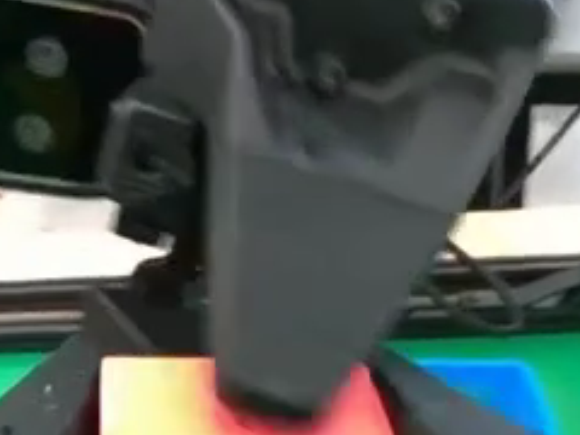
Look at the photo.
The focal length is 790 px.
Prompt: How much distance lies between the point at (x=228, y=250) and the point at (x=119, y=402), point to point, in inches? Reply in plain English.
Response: Roughly 0.8 inches.

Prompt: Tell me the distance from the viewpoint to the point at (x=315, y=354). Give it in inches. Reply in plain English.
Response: 3.3 inches or so.

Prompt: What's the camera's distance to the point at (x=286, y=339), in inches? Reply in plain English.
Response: Looks like 3.2 inches.

